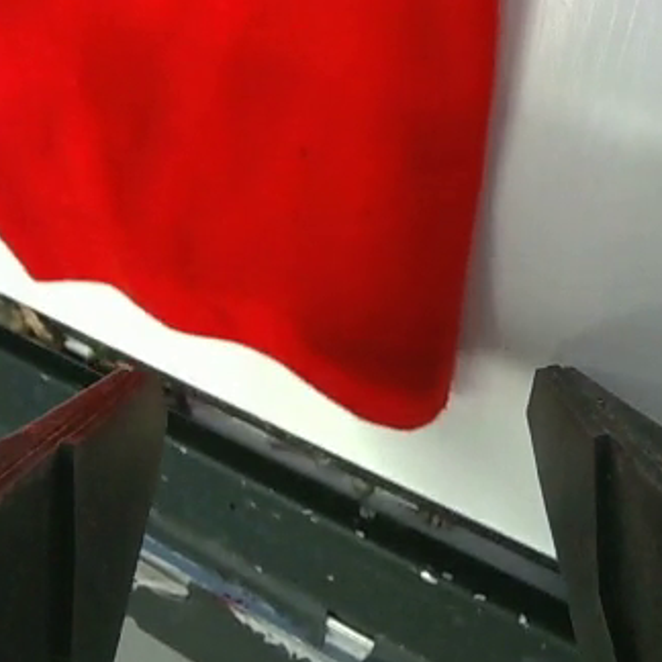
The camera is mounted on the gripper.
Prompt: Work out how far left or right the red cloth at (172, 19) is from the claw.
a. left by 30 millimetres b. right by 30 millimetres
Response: a. left by 30 millimetres

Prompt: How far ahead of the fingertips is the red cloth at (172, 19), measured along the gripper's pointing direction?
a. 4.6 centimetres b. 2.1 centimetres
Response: a. 4.6 centimetres

